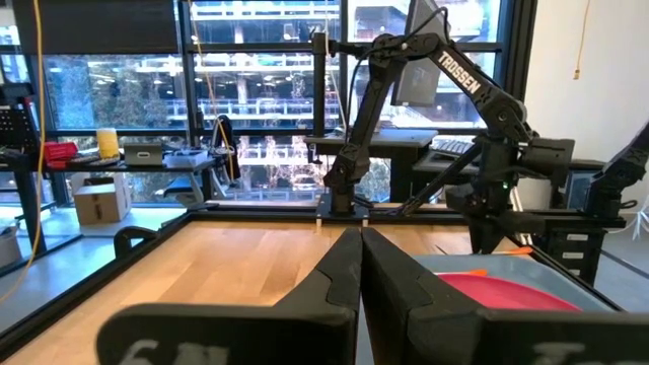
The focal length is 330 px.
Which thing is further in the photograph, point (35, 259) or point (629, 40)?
point (629, 40)

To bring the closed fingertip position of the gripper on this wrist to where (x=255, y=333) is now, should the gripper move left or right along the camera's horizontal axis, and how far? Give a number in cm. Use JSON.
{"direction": "left", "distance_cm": 1.8}

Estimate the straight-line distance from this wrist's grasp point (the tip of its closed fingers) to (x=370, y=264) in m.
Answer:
0.03

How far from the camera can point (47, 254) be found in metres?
2.05

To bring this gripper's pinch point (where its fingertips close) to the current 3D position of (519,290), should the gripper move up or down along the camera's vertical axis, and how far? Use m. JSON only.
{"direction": "down", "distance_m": 0.119}

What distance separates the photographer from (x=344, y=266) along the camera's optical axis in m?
0.07

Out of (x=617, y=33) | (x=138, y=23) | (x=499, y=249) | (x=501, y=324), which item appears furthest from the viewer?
(x=138, y=23)

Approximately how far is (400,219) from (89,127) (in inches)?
130.16

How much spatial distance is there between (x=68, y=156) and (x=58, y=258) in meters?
0.72

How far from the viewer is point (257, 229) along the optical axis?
0.73 metres

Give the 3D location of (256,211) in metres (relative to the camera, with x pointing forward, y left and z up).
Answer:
(0.812, 0.177, -0.063)

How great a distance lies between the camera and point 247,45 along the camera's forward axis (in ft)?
9.48

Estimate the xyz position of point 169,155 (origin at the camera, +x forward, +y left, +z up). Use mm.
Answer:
(1798, 867, 166)

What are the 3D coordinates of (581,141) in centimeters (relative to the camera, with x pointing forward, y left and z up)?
(252.1, -197.3, 34.5)

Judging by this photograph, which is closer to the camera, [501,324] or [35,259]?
[501,324]

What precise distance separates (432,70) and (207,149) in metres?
1.47

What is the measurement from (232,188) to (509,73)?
231.2cm

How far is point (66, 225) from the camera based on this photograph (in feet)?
7.99

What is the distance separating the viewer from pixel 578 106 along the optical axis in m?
2.47

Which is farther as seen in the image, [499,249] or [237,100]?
[237,100]

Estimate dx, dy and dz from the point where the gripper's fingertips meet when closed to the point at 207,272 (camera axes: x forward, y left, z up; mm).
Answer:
(430, 208, -123)

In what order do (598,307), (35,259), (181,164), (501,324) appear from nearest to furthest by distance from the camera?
(501,324) → (598,307) → (181,164) → (35,259)

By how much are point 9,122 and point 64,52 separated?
142.4 cm

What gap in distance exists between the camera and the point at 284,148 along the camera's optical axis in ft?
10.00

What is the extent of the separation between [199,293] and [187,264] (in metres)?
0.10

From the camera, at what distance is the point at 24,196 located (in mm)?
1922

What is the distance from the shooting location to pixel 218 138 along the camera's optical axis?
268.7cm
